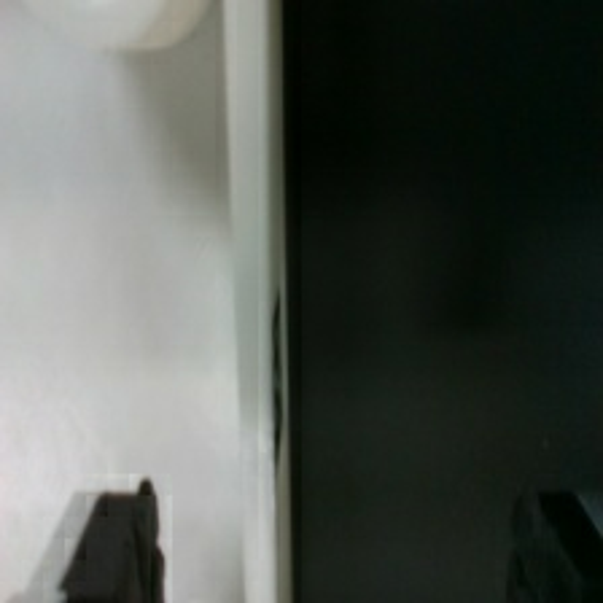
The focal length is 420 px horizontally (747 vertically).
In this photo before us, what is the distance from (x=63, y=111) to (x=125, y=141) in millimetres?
14

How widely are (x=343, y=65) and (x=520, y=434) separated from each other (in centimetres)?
7.1

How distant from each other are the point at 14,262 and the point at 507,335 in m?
0.121

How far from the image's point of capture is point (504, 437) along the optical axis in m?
0.112

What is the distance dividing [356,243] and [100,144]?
0.060 meters

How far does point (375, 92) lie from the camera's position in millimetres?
96

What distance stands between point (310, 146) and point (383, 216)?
0.020 meters

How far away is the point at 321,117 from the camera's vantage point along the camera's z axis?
0.318 feet

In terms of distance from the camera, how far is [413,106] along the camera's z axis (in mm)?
96

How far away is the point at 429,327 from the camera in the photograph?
10.6 cm

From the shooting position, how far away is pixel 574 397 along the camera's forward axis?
0.359 ft

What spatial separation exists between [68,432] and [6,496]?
2.2 cm

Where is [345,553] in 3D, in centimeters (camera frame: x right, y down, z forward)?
(1.1, 4.1, 12.0)

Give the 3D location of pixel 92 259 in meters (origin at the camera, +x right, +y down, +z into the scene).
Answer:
(-0.051, -0.005, 0.102)

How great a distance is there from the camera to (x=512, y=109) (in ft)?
0.315

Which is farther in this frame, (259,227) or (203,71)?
(203,71)

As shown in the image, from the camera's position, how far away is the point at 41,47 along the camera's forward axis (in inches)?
3.67

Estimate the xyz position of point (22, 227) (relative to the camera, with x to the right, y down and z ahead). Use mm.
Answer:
(-67, -9, 101)

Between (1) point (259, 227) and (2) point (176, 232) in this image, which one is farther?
(2) point (176, 232)

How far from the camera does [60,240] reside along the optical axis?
102 mm

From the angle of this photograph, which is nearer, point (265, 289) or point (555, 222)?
point (265, 289)
